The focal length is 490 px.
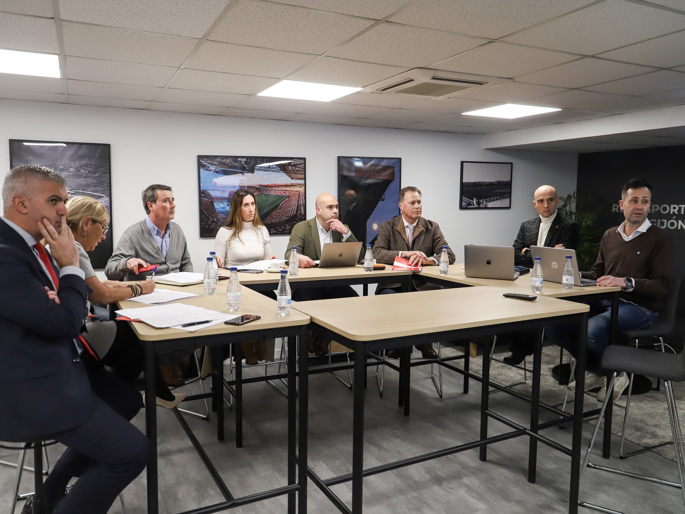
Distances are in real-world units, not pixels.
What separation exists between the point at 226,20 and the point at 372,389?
8.83ft

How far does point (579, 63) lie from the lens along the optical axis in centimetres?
321

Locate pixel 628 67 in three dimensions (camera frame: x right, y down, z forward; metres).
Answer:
(1.87, -1.24, 3.28)

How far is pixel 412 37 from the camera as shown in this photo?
8.83 ft

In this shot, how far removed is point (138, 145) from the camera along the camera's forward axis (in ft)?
15.7

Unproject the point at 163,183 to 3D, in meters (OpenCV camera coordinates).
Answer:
(-1.81, -0.75, 4.94)

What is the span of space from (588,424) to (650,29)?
2328mm

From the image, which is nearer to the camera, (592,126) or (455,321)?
(455,321)

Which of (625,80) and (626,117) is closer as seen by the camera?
(625,80)

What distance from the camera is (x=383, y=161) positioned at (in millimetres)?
6039

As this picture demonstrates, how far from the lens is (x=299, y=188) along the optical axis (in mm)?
5586

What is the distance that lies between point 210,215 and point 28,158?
1710mm

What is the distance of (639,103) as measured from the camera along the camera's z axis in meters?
4.44

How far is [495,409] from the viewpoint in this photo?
3438 mm

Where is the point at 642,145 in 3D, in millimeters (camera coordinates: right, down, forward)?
(3727, -1381, 6245)

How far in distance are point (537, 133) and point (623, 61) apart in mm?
2891

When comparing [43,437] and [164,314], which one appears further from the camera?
[164,314]

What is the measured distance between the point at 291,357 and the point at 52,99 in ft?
11.7

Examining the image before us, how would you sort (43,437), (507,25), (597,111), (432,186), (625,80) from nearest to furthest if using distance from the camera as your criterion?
(43,437) → (507,25) → (625,80) → (597,111) → (432,186)

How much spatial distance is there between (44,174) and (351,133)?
4.54 metres

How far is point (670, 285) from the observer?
10.9 ft

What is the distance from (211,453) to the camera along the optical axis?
274 centimetres

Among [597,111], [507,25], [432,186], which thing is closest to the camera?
[507,25]
